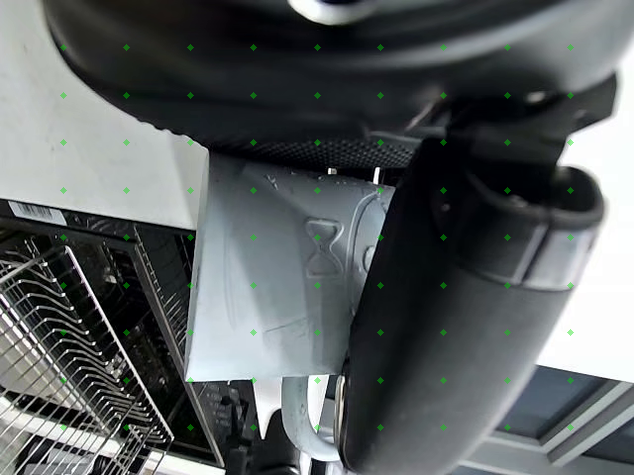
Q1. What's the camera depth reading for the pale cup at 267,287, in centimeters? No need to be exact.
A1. ~8 centimeters

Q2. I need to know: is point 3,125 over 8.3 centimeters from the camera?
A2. yes

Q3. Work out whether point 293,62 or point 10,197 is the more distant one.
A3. point 10,197

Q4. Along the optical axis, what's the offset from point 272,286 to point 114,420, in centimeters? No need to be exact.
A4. ~43 centimeters

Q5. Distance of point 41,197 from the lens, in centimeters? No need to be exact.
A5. ~24 centimeters

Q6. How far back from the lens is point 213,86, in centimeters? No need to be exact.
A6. ~4 centimeters

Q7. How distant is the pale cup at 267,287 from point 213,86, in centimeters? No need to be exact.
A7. ~5 centimeters

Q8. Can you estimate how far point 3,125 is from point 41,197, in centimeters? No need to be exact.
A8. ~6 centimeters

